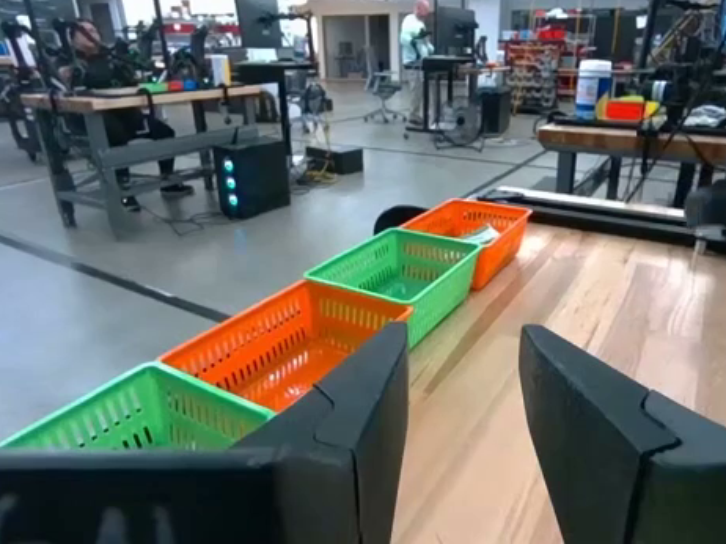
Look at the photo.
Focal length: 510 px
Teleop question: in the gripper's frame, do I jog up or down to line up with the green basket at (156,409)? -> down
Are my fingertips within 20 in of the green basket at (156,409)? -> yes
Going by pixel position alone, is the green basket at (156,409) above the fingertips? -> no
